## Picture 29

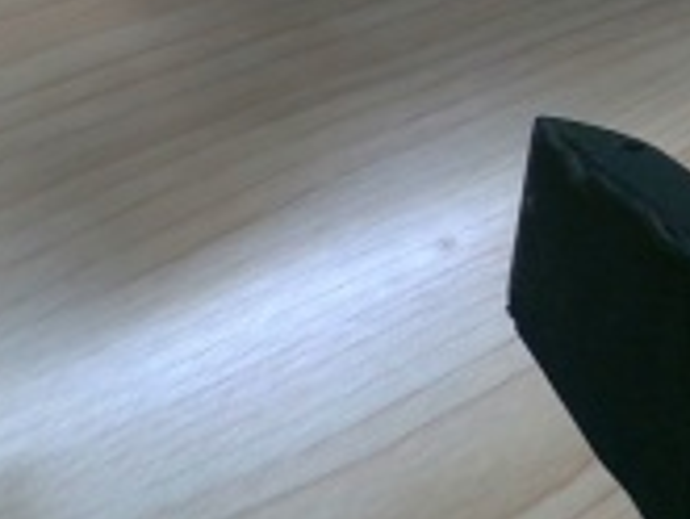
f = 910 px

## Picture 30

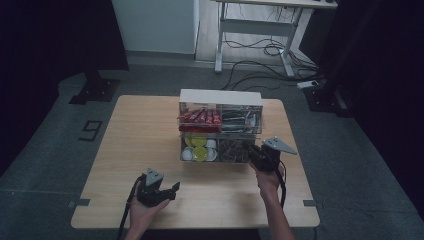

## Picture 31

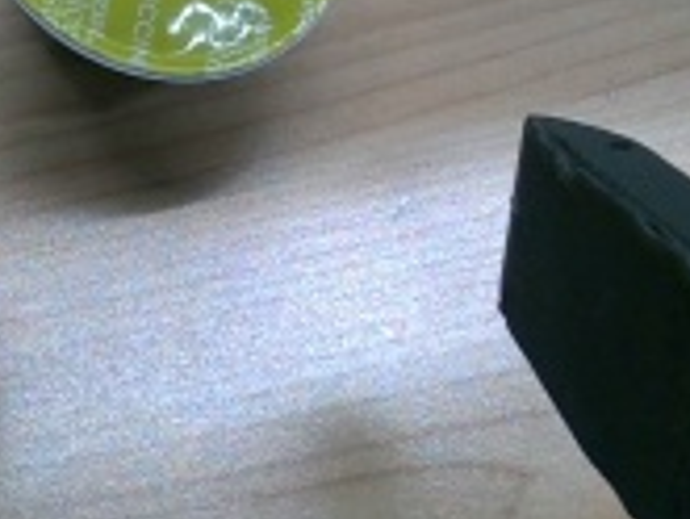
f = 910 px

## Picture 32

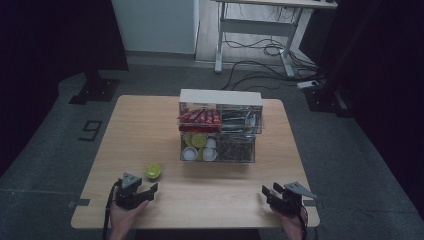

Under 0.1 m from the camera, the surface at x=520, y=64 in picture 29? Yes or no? no
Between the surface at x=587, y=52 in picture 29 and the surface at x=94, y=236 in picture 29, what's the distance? 0.123 m
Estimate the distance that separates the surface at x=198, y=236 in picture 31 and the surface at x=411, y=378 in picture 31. 0.036 m
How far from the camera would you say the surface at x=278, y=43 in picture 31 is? 0.118 m
